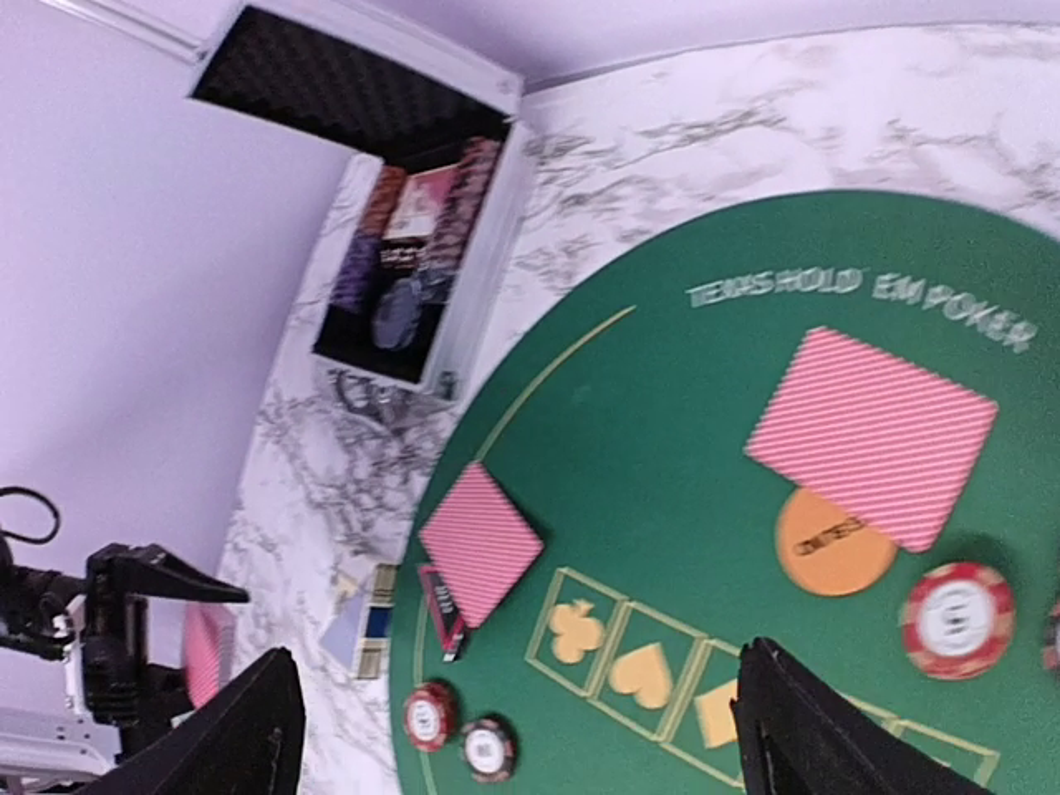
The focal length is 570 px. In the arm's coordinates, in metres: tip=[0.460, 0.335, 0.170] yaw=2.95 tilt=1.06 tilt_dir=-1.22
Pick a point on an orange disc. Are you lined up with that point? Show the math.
Orange disc: pixel (833, 555)
Spot straight below the gripper: (785, 628)
Gap right in the picture ≈ 0.024 m
Gap up in the picture ≈ 0.026 m
Picture right, in the arm's axes = (cos(yaw), sin(yaw)) = (cos(2.95), sin(2.95)) = (-0.982, 0.190)
Picture up, in the arm's axes = (-sin(yaw), cos(yaw)) = (-0.190, -0.982)
Move = gap right × picture right + gap up × picture up = 0.024 × (-0.982, 0.190) + 0.026 × (-0.190, -0.982) = (-0.029, -0.021) m
New position = tip + move = (0.460, 0.335) + (-0.029, -0.021) = (0.431, 0.314) m
Distance to move = √((-0.029)² + (-0.021)²) = 0.036 m
Lined up (within 0.02 m)? 0.036 ≥ 0.02, so no
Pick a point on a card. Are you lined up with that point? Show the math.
Card: pixel (867, 429)
Spot straight below the gripper: (785, 628)
Gap right in the picture ≈ 0.046 m
Gap up in the picture ≈ 0.073 m
Picture right, in the arm's axes = (cos(yaw), sin(yaw)) = (cos(2.95), sin(2.95)) = (-0.982, 0.190)
Picture up, in the arm's axes = (-sin(yaw), cos(yaw)) = (-0.190, -0.982)
Move = gap right × picture right + gap up × picture up = 0.046 × (-0.982, 0.190) + 0.073 × (-0.190, -0.982) = (-0.059, -0.063) m
New position = tip + move = (0.460, 0.335) + (-0.059, -0.063) = (0.401, 0.272) m
Distance to move = √((-0.059)² + (-0.063)²) = 0.086 m
Lined up (within 0.02 m)? 0.086 ≥ 0.02, so no
